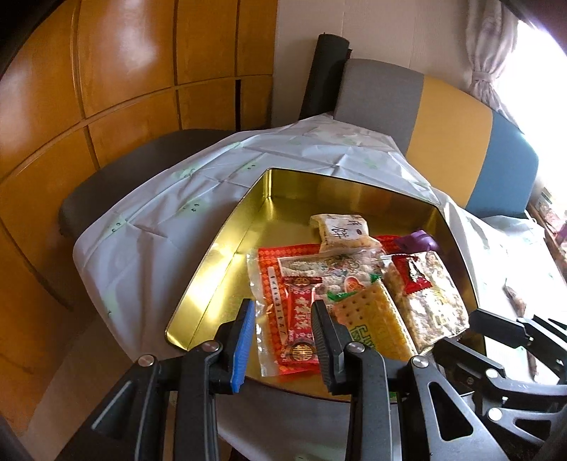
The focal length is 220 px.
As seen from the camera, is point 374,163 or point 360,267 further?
point 374,163

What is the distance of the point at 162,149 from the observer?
1.729ft

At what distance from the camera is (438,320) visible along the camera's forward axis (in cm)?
14.5

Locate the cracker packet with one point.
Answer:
[372,319]

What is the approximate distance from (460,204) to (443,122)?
38.4 cm

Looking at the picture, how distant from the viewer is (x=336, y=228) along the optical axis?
0.250 m

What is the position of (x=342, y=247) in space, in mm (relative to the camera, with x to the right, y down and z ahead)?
(68, 0, 236)

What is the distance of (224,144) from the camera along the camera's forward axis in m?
0.495

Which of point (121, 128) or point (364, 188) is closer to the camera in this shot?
point (364, 188)

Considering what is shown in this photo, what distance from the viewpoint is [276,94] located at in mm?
1161

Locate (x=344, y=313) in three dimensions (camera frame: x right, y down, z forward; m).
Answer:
(0.053, 0.055, 0.169)

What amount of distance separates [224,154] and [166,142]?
291mm

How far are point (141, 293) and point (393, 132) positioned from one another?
1030mm

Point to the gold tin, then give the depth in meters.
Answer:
(226, 248), 0.229 meters

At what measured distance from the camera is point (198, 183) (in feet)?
1.194

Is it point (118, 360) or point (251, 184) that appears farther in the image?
point (251, 184)

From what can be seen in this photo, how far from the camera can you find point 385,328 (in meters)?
0.148

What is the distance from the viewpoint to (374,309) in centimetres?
15.9

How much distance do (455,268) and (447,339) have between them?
163 millimetres
